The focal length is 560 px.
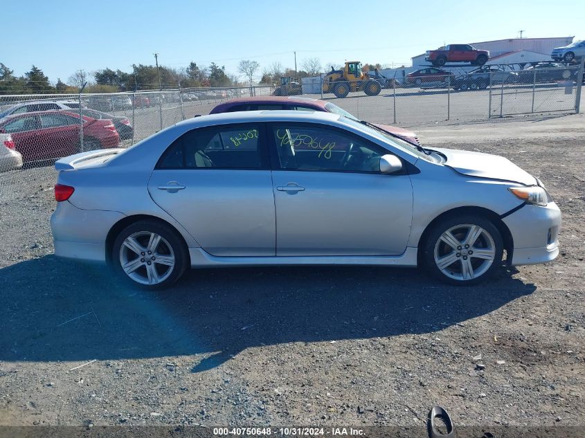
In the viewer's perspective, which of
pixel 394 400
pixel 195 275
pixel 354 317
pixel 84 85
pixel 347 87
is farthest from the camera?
pixel 347 87

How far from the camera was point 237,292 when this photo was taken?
5.38m

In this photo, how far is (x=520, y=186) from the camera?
5.14 m

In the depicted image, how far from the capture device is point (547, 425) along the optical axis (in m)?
3.22

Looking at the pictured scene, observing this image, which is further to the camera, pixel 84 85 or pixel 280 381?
pixel 84 85

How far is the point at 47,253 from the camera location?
6699 millimetres

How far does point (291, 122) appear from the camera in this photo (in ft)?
17.6

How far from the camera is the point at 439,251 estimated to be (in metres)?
5.22

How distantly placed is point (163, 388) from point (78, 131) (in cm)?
1217

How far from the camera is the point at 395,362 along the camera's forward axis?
156 inches

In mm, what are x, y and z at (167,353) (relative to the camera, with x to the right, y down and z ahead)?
(-943, 1016, 4219)

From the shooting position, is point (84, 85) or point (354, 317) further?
point (84, 85)

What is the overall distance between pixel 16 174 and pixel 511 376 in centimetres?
1193

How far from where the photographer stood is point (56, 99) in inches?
579

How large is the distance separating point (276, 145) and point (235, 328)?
1.79 metres

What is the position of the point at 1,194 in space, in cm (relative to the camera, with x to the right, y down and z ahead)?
(-558, -47, 1076)

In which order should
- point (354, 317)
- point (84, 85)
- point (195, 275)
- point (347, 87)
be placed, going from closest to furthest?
point (354, 317) < point (195, 275) < point (84, 85) < point (347, 87)

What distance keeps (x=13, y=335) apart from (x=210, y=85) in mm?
50113

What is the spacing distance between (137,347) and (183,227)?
1.32m

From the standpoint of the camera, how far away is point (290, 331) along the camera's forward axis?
178 inches

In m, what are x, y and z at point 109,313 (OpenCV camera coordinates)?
(-1.63, 0.84, 4.99)

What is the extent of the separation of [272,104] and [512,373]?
24.3 feet

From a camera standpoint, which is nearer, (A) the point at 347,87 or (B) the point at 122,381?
(B) the point at 122,381
